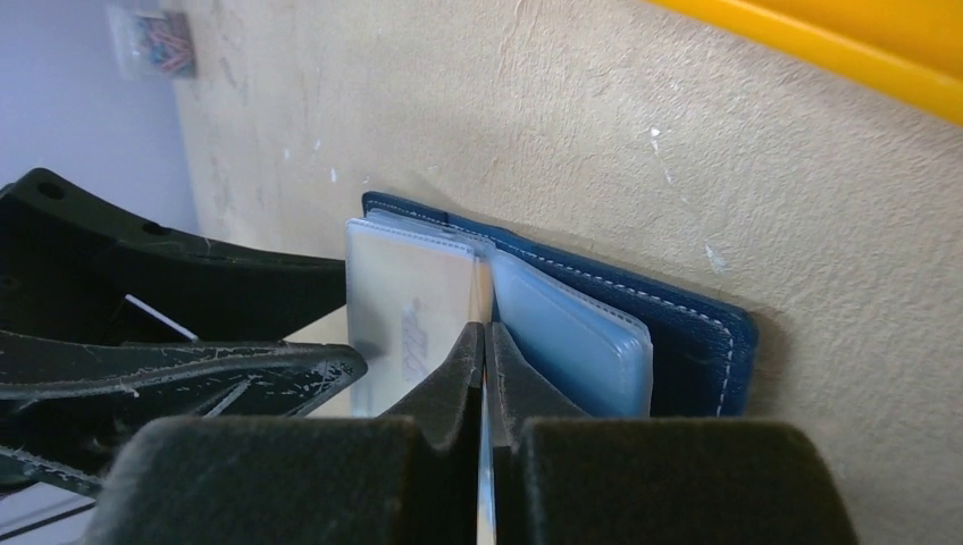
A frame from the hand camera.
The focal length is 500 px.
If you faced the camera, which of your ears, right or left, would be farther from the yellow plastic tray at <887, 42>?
right
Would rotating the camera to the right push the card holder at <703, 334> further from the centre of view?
no
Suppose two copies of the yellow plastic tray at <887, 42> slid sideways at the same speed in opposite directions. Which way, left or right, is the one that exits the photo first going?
right
